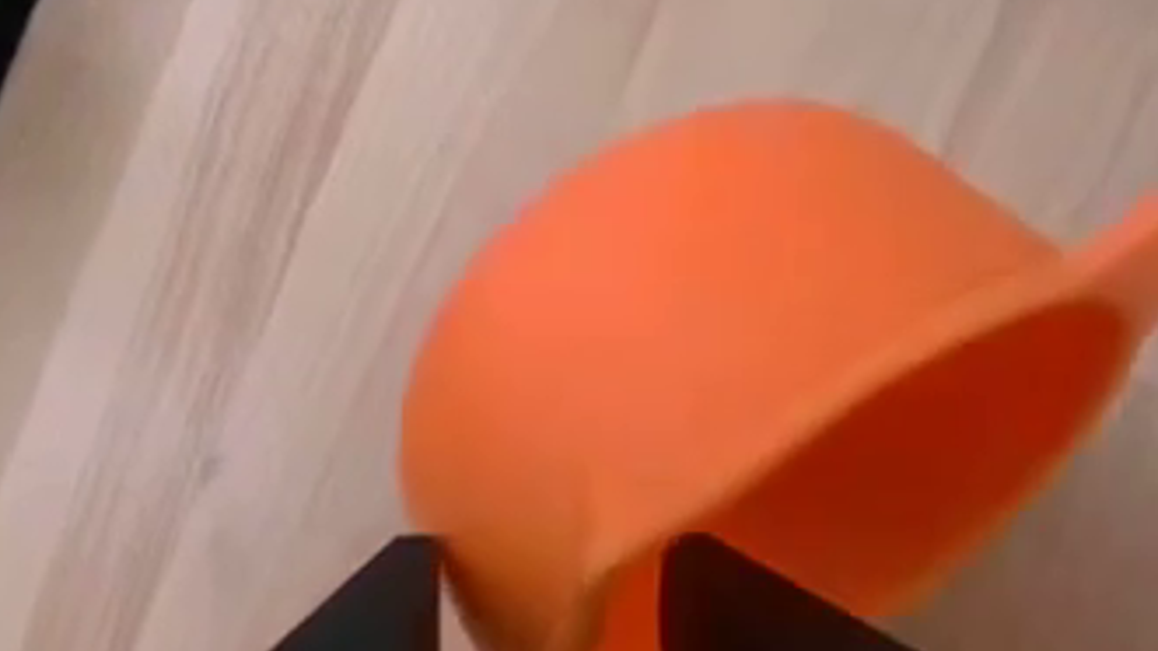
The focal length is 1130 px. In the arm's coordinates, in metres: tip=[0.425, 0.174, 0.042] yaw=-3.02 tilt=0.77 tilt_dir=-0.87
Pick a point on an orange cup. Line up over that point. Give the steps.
Orange cup: at (774, 407)
Spot straight below the gripper: (568, 595)
Offset right in the picture ≈ 0.025 m
Offset up in the picture ≈ 0.011 m
Picture right, in the arm's axes = (cos(yaw), sin(yaw)) = (cos(-3.02), sin(-3.02)) = (-0.993, -0.121)
Picture up, in the arm's axes = (-sin(yaw), cos(yaw)) = (0.121, -0.993)
Move = offset right × picture right + offset up × picture up = 0.025 × (-0.993, -0.121) + 0.011 × (0.121, -0.993) = (-0.023, -0.014) m
Target = tip + move = (0.425, 0.174) + (-0.023, -0.014) = (0.402, 0.160) m
Length of the move = √((-0.023)² + (-0.014)²) = 0.027 m
Lined up already (within 0.02 m)? 0.027 ≥ 0.02, so no
